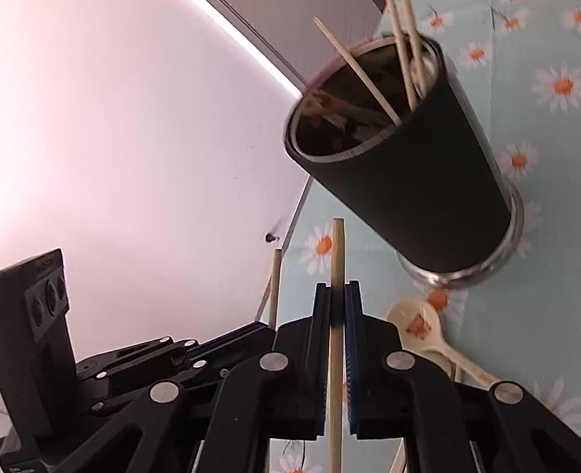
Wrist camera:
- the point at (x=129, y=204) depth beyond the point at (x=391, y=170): 111.9 centimeters
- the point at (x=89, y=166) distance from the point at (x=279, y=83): 104.9 centimeters
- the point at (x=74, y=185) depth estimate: 112.3 centimeters
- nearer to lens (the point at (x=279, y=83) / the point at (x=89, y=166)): the point at (x=89, y=166)
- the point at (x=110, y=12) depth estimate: 108.8 centimeters
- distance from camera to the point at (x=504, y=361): 20.0 centimeters
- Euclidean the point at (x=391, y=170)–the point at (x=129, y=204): 131.8 centimeters
